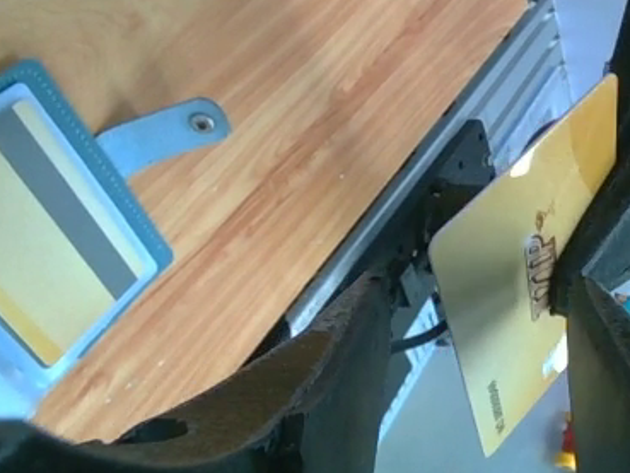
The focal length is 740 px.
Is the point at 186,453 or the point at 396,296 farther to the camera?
the point at 396,296

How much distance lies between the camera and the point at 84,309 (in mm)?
315

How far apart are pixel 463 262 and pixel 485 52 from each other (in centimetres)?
49.7

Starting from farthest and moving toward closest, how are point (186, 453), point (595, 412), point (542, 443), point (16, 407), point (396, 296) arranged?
point (542, 443) > point (396, 296) > point (16, 407) > point (595, 412) > point (186, 453)

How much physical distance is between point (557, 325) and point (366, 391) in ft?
0.247

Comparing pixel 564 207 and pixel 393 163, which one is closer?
pixel 564 207

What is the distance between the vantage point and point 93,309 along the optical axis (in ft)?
1.043

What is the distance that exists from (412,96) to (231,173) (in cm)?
17.6

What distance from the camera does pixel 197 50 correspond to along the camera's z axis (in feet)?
1.180

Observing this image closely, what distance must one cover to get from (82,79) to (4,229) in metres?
0.068

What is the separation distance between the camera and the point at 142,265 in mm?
334

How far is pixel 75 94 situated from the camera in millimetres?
315

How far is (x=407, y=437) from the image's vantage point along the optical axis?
0.534 meters

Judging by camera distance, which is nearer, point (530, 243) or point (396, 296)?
point (530, 243)

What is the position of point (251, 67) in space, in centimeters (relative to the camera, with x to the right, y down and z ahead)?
(-3.0, -8.6, 38.6)

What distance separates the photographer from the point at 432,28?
0.519 metres

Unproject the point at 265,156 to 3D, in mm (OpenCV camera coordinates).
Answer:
(-24, -42, 401)

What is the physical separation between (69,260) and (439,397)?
0.339 meters

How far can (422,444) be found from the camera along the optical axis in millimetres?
553

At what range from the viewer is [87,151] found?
312 millimetres

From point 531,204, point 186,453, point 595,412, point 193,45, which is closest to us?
point 186,453

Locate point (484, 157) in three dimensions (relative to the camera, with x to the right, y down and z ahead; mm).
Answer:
(135, -63, 579)

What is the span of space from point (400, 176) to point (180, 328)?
207 mm
